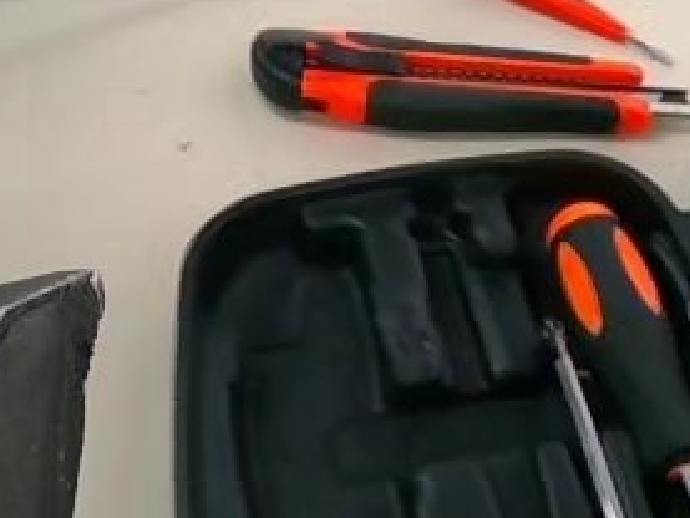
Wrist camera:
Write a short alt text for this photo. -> Orange and black hand tools in and around a molded black case on a pale surface.
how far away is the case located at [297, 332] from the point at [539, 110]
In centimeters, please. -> ~12.0cm.
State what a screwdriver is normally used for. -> Turning screws
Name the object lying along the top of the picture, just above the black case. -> It is an orange and black utility knife.
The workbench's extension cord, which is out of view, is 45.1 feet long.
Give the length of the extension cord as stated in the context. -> The extension cord is 45.1 feet long.
